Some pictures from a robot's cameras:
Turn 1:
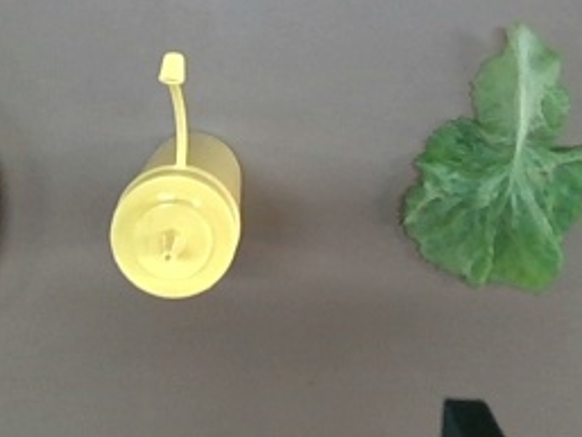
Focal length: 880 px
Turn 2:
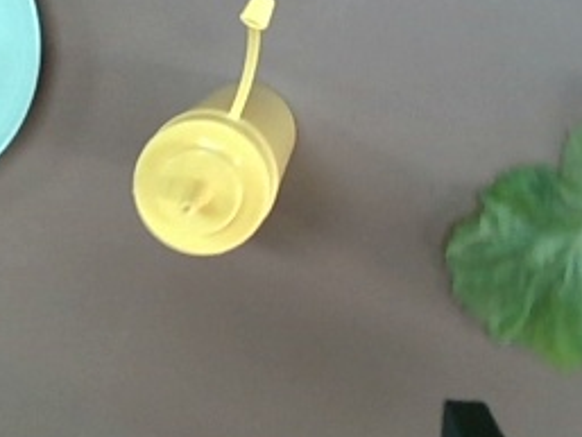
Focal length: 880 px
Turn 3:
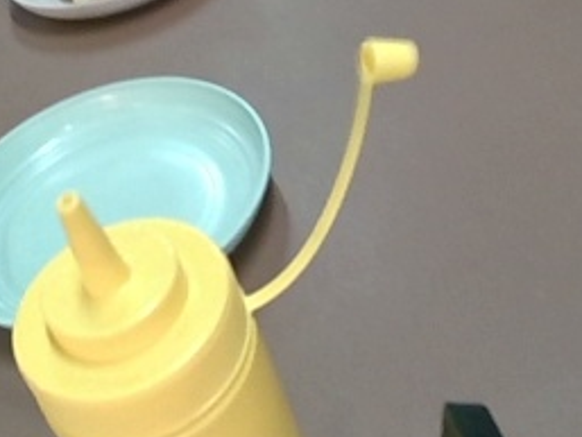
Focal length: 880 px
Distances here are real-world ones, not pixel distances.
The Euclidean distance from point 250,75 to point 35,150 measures 5.9 inches.
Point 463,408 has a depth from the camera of 5.9 inches.
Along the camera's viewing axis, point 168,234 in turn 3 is 9.6 inches out.
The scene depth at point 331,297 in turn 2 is 22.2 inches.
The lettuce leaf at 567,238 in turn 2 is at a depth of 20.6 inches.
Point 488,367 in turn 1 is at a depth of 24.3 inches.
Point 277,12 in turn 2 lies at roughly 20.6 inches from the camera.
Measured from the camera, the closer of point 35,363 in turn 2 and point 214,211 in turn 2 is point 214,211 in turn 2.
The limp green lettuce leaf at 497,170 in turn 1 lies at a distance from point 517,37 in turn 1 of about 3.4 inches.
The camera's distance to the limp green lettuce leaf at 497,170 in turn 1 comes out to 22.5 inches.
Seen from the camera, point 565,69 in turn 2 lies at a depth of 20.4 inches.
